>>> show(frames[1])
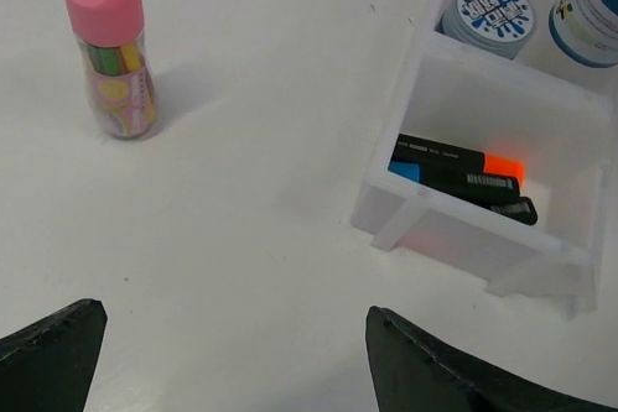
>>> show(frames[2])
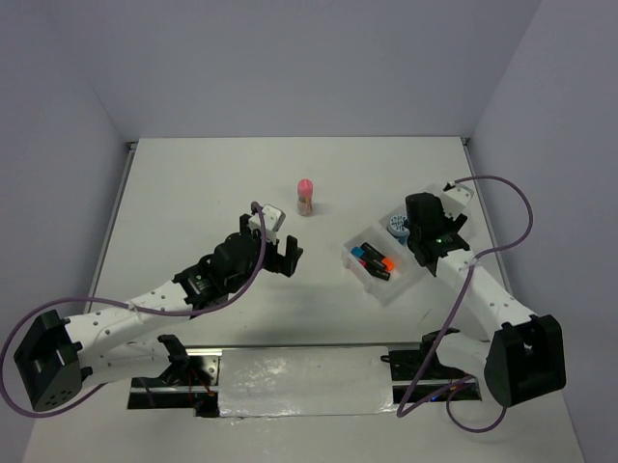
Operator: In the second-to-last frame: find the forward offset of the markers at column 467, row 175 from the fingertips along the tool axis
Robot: approximately 0.195 meters
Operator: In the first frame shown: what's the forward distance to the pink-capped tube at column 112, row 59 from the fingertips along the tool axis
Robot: approximately 0.196 meters
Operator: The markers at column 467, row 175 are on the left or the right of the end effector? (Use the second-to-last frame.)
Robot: right
